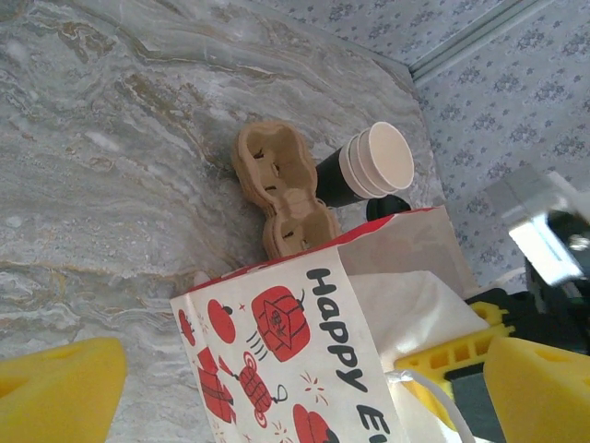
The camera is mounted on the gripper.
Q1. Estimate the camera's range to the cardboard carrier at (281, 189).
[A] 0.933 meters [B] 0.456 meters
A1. [B] 0.456 meters

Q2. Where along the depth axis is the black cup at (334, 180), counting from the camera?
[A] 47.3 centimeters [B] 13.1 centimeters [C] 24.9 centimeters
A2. [A] 47.3 centimeters

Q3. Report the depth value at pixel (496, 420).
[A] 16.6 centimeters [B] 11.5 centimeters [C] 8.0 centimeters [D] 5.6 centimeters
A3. [A] 16.6 centimeters

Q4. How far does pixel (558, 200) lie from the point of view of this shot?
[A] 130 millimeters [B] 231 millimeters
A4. [A] 130 millimeters

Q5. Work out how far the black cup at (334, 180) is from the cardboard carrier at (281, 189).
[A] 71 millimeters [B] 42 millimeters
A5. [A] 71 millimeters

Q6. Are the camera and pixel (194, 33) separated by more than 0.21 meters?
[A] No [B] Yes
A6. [B] Yes

